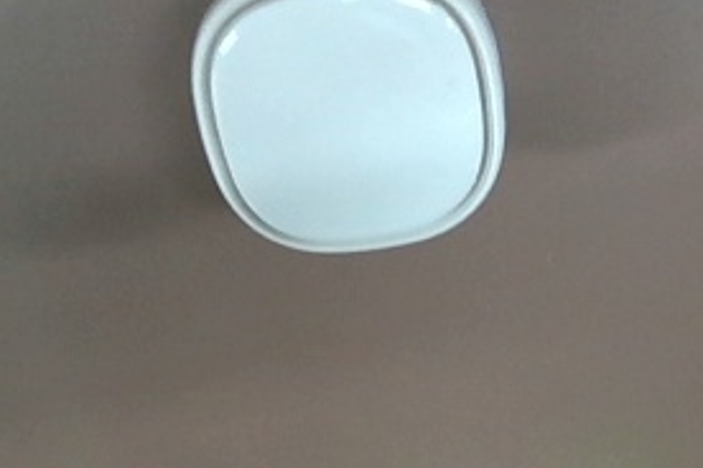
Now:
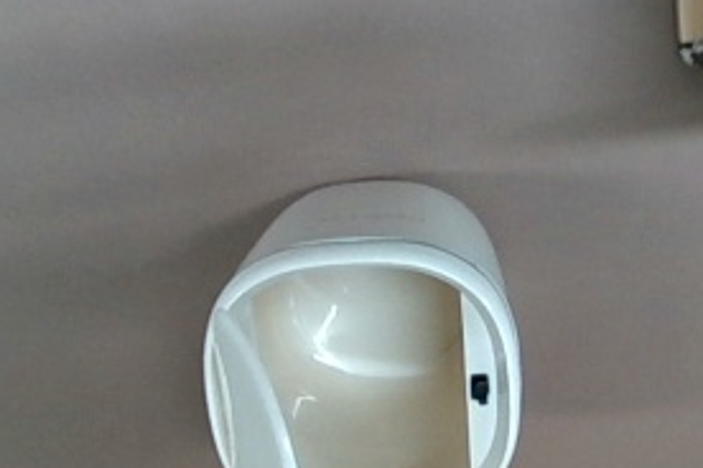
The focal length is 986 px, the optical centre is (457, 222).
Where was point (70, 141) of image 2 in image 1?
out of view
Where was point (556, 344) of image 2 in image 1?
[545, 79]
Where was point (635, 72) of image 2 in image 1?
out of view
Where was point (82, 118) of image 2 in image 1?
out of view
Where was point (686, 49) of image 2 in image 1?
out of view
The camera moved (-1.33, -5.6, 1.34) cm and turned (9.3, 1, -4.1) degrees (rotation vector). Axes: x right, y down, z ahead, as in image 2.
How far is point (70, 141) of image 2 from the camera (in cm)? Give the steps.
In image 1: out of view, so can't triangulate
Depth by eye ≈ 52.0 cm
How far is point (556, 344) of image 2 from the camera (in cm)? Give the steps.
In image 1: (545, 79)
Lens distortion: small
With the camera's turn undone = (545, 79) rotated by (-9.3, -1, 4.1) degrees = (531, 246)
Shift in y = 246 - 344 = -98 px
Pixels from centre = 246 - 222 = 24 px
Depth = (focal length × move down - pixels from centre × move ahead) / shift = (986 × (-5.6) - 24 × 1.34) / (-98) = (-5521.6 - 32.16) / (-98) = -5553.76 / (-98) = 56.7 cm
